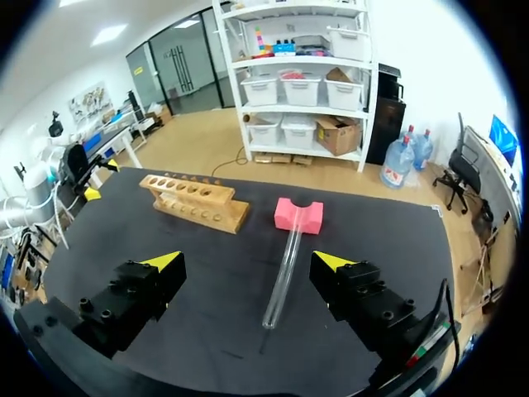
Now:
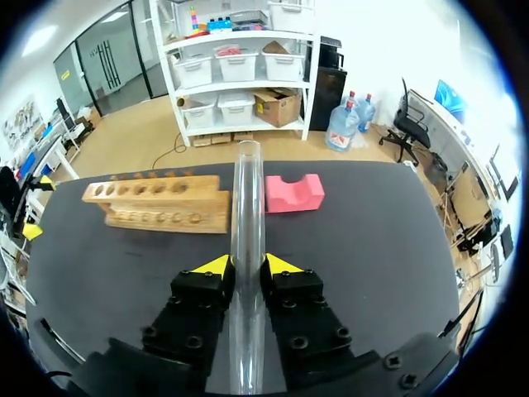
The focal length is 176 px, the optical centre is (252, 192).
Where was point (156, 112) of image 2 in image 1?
[225, 122]
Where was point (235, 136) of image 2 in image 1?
[294, 158]
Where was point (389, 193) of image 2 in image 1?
[401, 235]
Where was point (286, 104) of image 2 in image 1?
[345, 133]
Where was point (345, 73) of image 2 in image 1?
[405, 105]
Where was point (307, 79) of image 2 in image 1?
[366, 110]
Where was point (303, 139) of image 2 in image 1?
[359, 171]
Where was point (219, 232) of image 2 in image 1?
[230, 232]
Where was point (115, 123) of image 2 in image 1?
[184, 124]
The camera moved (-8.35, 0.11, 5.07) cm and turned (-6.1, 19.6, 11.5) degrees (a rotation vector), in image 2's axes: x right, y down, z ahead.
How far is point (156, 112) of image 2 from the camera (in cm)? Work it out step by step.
In image 1: (225, 122)
Lens distortion: too large to triangulate
Depth by eye ≈ 219.9 cm
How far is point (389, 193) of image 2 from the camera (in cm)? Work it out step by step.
In image 1: (401, 235)
Lens distortion: too large to triangulate
Depth by eye ≈ 28.1 cm
